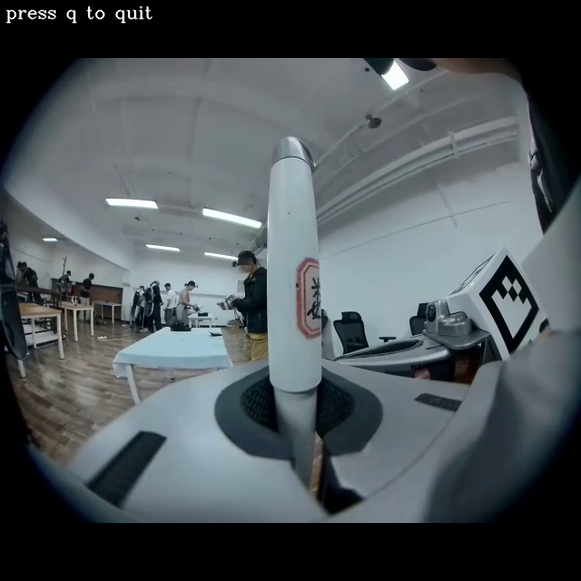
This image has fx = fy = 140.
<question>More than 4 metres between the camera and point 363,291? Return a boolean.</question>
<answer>false</answer>
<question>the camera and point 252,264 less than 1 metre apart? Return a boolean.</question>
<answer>false</answer>
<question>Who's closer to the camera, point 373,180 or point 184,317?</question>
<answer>point 373,180</answer>
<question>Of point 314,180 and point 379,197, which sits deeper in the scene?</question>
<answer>point 314,180</answer>
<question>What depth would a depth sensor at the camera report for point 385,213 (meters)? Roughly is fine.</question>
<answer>1.7</answer>
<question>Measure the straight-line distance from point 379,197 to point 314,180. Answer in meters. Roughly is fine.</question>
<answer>1.4</answer>
